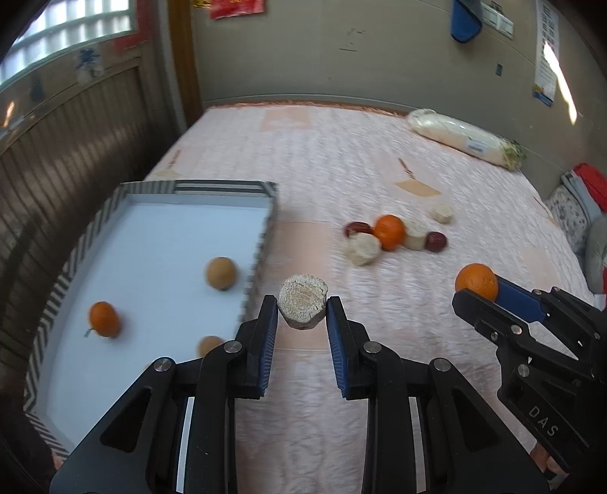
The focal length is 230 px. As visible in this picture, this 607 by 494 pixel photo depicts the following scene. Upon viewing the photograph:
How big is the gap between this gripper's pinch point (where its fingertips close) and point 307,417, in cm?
8.4

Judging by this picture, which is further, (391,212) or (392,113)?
(392,113)

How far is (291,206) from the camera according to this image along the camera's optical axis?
0.263m

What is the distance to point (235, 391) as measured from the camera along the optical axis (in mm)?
65

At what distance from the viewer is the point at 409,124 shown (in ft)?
1.369

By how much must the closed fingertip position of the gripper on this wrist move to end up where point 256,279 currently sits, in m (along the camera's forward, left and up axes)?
(0.050, 0.034, 0.010)

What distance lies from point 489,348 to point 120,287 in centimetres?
37.5

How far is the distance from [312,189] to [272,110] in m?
0.317

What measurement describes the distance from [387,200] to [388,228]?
84 mm

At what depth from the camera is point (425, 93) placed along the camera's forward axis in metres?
0.559

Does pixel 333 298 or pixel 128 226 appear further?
pixel 128 226

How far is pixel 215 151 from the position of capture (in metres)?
0.351

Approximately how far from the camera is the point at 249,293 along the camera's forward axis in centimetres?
15.7

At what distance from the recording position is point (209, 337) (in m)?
0.149

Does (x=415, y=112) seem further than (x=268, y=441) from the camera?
Yes

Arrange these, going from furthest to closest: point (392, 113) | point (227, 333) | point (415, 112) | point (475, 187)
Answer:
1. point (392, 113)
2. point (415, 112)
3. point (475, 187)
4. point (227, 333)

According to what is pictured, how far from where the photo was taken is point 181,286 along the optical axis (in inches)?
7.64

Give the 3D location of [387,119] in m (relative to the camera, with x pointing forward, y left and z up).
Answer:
(0.473, -0.211, 0.309)

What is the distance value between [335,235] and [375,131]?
30.9cm

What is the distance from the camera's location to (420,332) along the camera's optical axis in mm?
172

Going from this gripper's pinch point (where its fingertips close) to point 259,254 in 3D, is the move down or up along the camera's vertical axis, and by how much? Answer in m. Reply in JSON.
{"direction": "up", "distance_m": 0.030}

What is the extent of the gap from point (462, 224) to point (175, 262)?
348 mm

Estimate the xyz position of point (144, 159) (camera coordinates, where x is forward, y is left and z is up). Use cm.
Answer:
(46.3, 39.1, 22.3)

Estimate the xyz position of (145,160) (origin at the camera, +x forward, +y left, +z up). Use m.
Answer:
(0.469, 0.392, 0.222)

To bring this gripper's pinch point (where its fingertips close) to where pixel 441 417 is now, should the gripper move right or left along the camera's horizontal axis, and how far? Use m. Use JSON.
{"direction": "right", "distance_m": 0.040}

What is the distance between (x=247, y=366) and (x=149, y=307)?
0.526 ft

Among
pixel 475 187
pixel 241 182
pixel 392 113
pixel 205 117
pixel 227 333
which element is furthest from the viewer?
pixel 392 113
